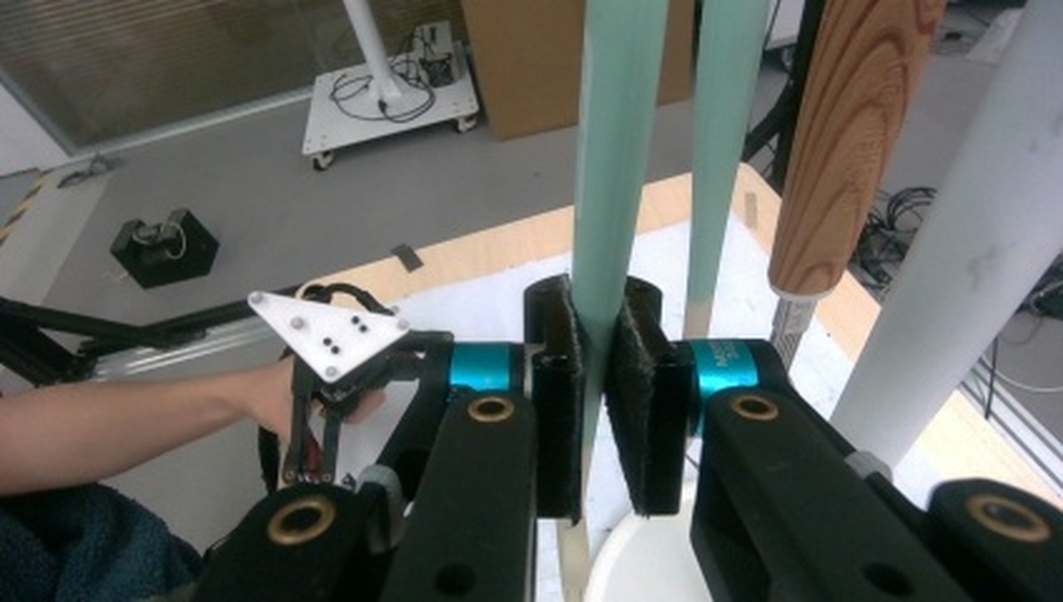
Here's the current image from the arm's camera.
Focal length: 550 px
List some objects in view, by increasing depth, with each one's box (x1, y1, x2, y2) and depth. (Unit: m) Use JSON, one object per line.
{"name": "white cylinder", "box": [832, 0, 1063, 464], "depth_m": 0.082}
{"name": "black box", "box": [110, 208, 218, 288], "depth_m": 1.666}
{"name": "brown cardboard box", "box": [461, 0, 694, 140], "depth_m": 1.757}
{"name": "white cylinder", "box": [343, 0, 401, 100], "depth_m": 2.097}
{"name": "white wheeled stand", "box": [303, 0, 479, 171], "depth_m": 2.144}

